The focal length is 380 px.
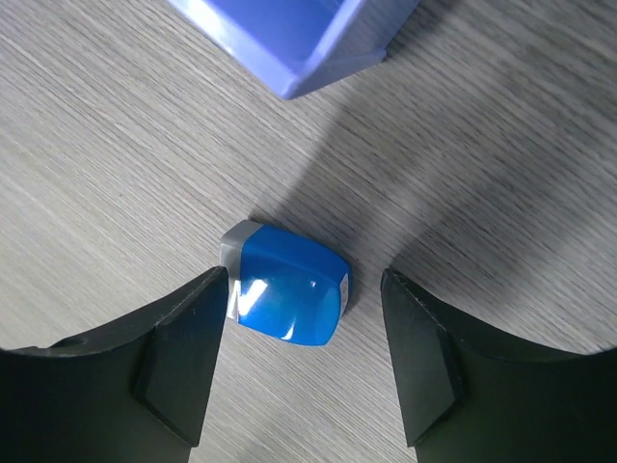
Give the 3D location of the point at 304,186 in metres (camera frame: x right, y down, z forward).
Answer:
(-0.002, -0.017, 0.149)

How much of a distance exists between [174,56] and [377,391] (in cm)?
17.2

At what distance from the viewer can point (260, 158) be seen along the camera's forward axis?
151 millimetres

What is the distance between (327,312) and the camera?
5.76 inches

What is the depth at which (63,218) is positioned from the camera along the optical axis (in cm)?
21.7

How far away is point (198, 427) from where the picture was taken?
115 mm

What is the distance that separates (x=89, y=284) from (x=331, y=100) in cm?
19.5

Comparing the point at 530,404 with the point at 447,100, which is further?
the point at 447,100

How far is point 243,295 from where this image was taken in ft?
0.507

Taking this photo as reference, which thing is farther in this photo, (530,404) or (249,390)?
(249,390)

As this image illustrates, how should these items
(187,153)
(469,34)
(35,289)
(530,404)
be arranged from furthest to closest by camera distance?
(35,289) → (187,153) → (469,34) → (530,404)

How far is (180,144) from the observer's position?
0.163 meters

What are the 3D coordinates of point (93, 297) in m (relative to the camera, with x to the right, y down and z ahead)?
(-0.138, 0.042, 0.239)

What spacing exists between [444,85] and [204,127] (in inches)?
3.67

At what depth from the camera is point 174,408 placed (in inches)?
3.73

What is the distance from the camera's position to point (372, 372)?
0.177 metres

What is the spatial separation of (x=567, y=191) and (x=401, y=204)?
0.168 ft

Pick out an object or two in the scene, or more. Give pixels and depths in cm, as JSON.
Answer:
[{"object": "small blue block", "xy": [286, 285], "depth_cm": 14.6}]
